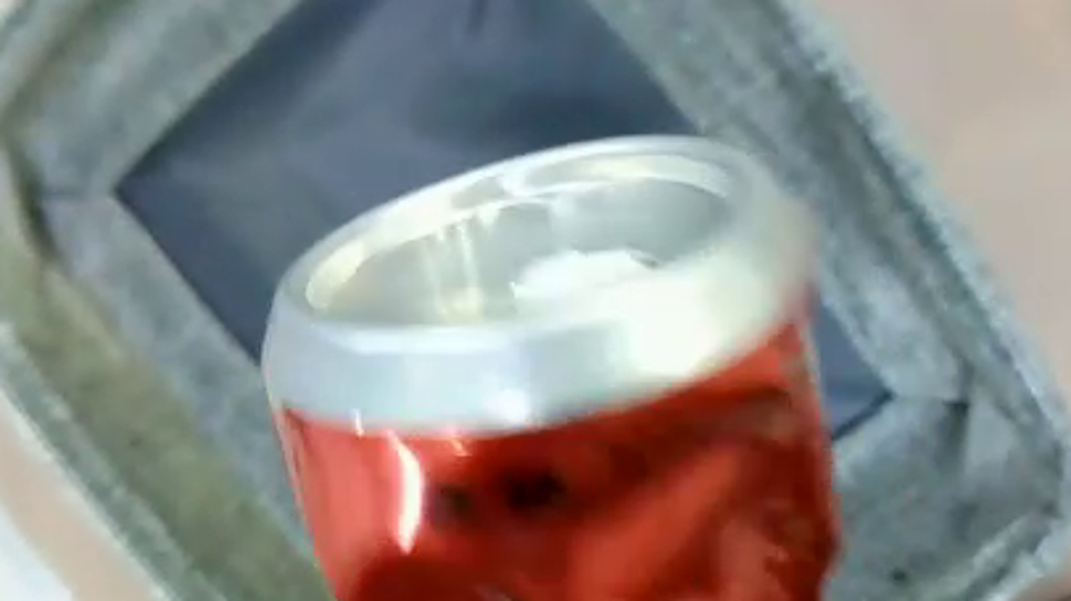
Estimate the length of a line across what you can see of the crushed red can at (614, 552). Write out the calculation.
Physical size ≈ 5.0 cm
Edges: (328, 578), (838, 532)
Size in pixels = √((838 − 328)² + (578 − 532)²) = 512 px
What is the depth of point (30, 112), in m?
0.26
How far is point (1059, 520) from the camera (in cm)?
22.8
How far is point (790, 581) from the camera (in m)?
0.09
